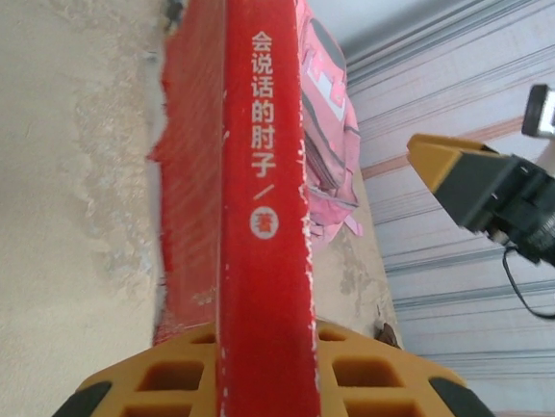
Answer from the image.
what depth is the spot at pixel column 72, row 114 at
About 11.0 inches
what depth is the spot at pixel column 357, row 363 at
About 2.9 inches
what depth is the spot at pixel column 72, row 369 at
About 9.3 inches
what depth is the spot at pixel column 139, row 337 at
About 11.0 inches
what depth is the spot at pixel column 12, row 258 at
About 8.7 inches
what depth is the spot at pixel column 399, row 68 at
About 32.6 inches
